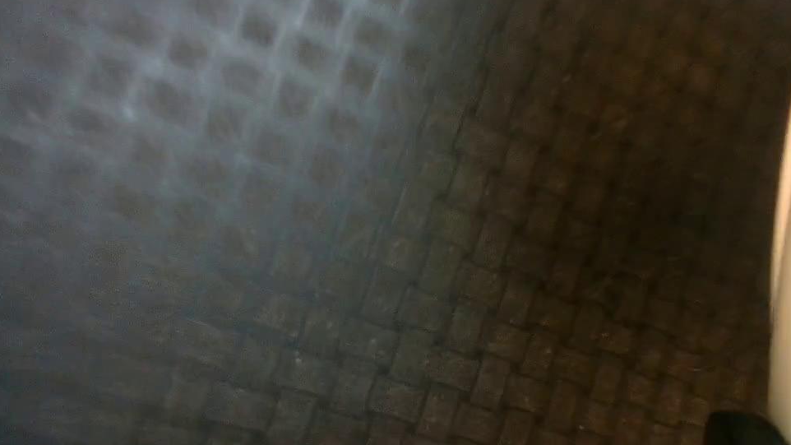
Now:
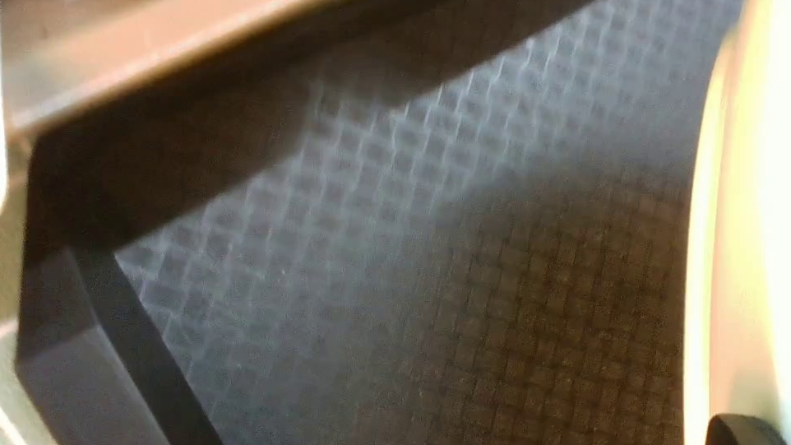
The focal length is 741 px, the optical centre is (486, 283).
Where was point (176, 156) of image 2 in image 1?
out of view
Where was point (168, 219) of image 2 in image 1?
out of view
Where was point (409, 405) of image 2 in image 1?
[275, 378]
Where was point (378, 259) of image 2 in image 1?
[236, 116]
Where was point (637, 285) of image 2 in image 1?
[669, 207]
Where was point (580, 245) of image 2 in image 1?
[590, 134]
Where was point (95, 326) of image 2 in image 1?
out of view
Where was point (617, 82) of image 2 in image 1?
out of view
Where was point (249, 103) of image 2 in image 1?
out of view
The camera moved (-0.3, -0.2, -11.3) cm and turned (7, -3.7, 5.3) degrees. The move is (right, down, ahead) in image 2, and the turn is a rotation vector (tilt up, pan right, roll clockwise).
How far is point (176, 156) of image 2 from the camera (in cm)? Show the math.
Match in image 1: out of view, so can't triangulate
Depth by eye ~ 24.1 cm
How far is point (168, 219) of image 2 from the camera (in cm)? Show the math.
Match in image 1: out of view, so can't triangulate
Depth by eye ~ 23.9 cm
